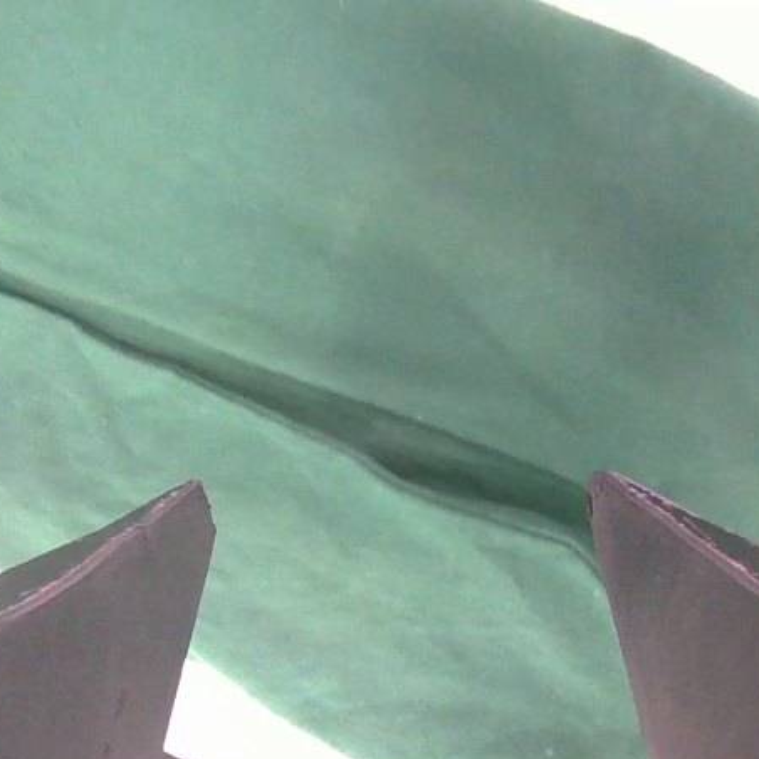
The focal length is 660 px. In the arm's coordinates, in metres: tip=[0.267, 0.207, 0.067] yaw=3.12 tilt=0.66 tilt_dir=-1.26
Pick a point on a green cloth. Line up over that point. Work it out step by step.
Green cloth: pixel (380, 267)
Spot straight below the gripper: (457, 404)
Offset right in the picture: about -0.026 m
Offset up in the picture: about 0.043 m
Picture right, in the arm's axes = (cos(yaw), sin(yaw)) = (cos(3.12), sin(3.12)) = (-1.000, 0.022)
Picture up, in the arm's axes = (-sin(yaw), cos(yaw)) = (-0.022, -1.000)
Move = offset right * picture right + offset up * picture up = -0.026 * (-1.000, 0.022) + 0.043 * (-0.022, -1.000) = (0.025, -0.044) m
Target = tip + move = (0.267, 0.207) + (0.025, -0.044) = (0.292, 0.163) m
Length of the move = sqrt(0.025^2 + (-0.044)^2) = 0.051 m
Lined up already (within 0.02 m)? 0.051 >= 0.02, so no
